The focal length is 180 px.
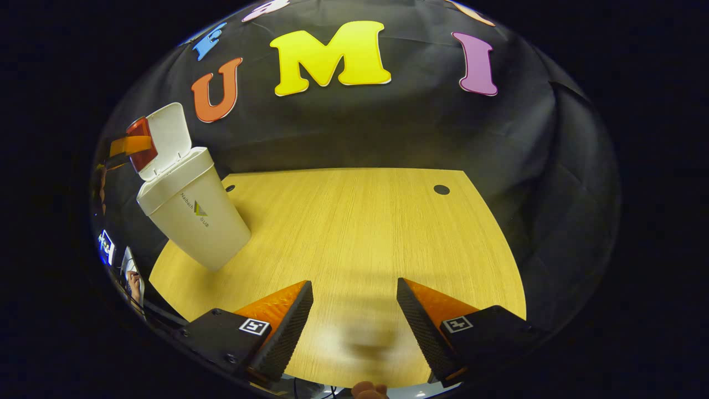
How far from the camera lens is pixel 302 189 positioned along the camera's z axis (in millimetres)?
569

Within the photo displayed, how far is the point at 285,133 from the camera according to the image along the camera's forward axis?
1.744ft

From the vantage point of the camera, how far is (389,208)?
18.36 inches

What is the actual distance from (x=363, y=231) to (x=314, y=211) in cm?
15.5

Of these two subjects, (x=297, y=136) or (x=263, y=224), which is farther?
(x=297, y=136)

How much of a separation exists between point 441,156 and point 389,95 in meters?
0.296

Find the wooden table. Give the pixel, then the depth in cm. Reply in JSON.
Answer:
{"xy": [360, 221], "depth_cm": 43.8}

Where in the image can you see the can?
(143,161)

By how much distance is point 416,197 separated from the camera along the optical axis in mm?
494

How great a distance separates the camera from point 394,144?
540 mm

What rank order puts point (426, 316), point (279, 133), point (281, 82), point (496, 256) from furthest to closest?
1. point (279, 133)
2. point (281, 82)
3. point (496, 256)
4. point (426, 316)

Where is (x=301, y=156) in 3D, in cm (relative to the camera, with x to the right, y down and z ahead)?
(-19.9, -20.1, 61.0)

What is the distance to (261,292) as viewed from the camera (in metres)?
0.294

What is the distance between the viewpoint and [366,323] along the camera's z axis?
9.56 inches

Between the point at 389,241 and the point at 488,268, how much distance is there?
0.819 feet

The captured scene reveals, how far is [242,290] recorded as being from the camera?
292 mm

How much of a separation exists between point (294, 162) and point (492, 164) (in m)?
0.761

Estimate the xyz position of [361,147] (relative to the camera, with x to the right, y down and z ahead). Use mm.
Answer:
(21, -217, 561)
